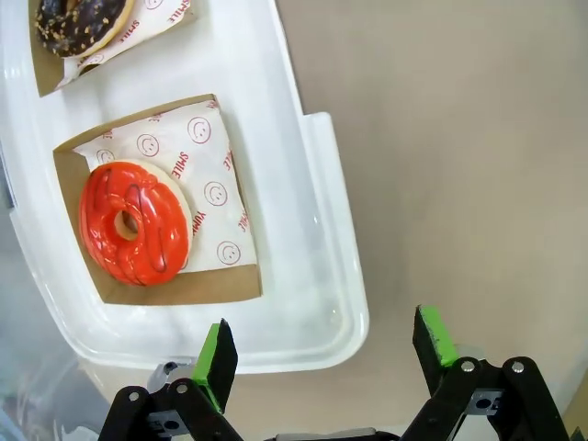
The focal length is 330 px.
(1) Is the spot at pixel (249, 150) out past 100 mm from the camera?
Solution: Yes.
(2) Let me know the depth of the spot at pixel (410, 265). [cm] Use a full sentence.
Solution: Along the camera's viewing axis, the spot at pixel (410, 265) is 23.2 cm out.
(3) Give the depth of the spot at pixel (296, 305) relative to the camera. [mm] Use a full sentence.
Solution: The spot at pixel (296, 305) lies at roughly 250 mm from the camera.
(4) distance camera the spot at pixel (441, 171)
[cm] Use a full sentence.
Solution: The z-distance from the camera to the spot at pixel (441, 171) is 20.8 cm.
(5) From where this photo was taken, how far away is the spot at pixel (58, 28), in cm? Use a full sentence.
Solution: In this image, the depth of the spot at pixel (58, 28) is roughly 15.9 cm.
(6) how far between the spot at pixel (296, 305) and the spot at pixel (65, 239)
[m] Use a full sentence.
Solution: Taking depth into account, the spot at pixel (296, 305) and the spot at pixel (65, 239) are 0.221 m apart.
